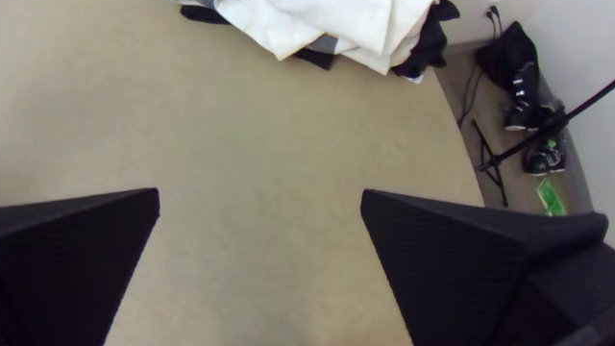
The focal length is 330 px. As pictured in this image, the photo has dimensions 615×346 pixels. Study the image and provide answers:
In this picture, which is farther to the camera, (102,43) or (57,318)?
(102,43)

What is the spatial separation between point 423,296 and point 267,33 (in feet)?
0.946

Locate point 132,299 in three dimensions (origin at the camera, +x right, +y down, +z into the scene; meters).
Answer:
(-0.158, 0.128, 0.266)

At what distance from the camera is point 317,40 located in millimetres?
303

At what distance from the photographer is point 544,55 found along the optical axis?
1.316m

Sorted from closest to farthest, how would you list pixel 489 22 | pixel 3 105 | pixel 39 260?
pixel 39 260
pixel 3 105
pixel 489 22

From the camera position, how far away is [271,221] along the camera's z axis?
302 millimetres

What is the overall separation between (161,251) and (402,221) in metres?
0.257

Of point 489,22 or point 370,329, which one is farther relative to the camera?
point 489,22

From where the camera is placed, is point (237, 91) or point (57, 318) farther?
point (237, 91)

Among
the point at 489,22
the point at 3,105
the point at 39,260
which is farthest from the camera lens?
the point at 489,22

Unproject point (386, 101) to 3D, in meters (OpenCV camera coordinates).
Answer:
(0.087, -0.075, 0.346)

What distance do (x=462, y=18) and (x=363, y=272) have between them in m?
1.209

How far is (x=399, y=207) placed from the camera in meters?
0.090

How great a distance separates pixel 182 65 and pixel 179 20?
68mm

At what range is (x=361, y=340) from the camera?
0.284m

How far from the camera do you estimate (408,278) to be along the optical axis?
8.5 cm

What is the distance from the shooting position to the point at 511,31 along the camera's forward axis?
4.193 feet

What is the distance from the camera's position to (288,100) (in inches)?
13.12

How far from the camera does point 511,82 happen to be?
4.398 feet

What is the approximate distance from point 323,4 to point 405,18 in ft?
0.256

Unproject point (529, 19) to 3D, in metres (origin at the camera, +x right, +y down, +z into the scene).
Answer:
(1.179, -0.697, 1.272)

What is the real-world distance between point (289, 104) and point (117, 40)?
0.746ft
